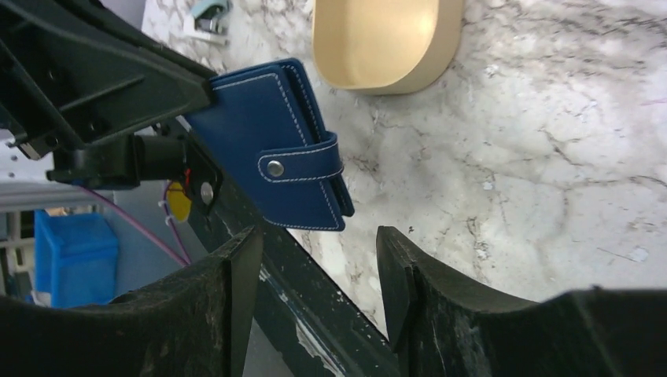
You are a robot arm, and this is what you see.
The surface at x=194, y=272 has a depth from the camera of 3.6 in.
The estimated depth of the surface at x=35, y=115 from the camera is 7.0 in.
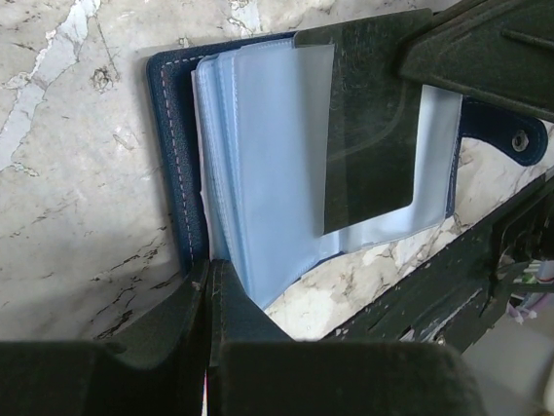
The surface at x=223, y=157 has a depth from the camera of 5.3 in.
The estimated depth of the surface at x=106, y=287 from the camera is 5.1 in.
